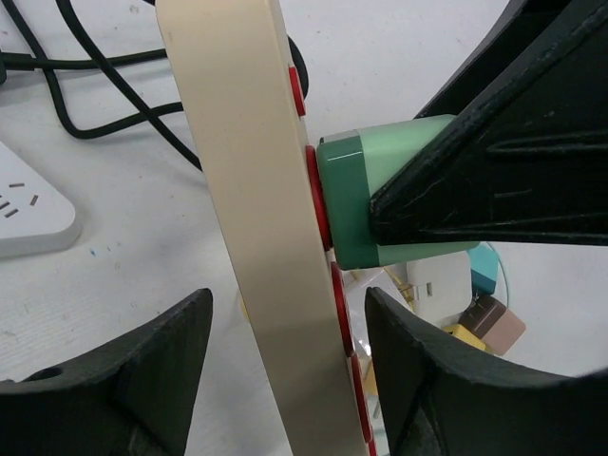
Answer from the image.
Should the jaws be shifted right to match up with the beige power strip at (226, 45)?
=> no
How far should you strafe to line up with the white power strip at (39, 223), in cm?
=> The side-to-side move that centers the gripper on the white power strip at (39, 223) is 15.9 cm left.
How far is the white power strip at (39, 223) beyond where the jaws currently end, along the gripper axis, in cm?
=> To be level with the white power strip at (39, 223), the gripper must still advance 7.5 cm.
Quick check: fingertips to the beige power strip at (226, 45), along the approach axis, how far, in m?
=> Measured along the approach axis, the fingertips are short of the beige power strip at (226, 45) by 0.013 m.
